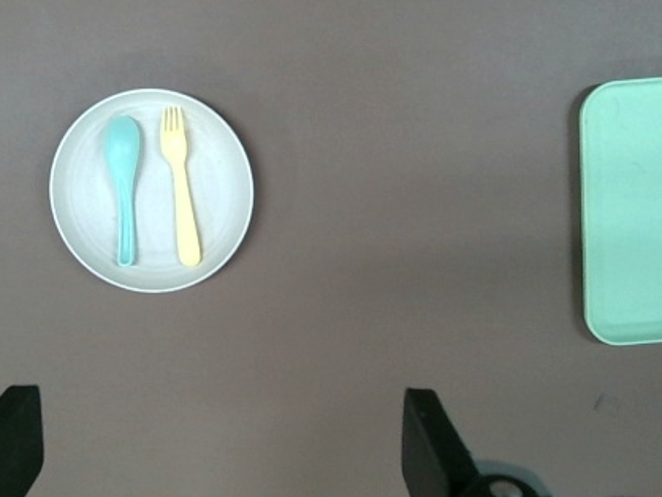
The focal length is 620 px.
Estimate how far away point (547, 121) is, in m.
0.60
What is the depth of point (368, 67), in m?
0.60
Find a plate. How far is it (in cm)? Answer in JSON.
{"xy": [217, 166], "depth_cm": 61.1}
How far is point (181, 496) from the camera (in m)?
0.65
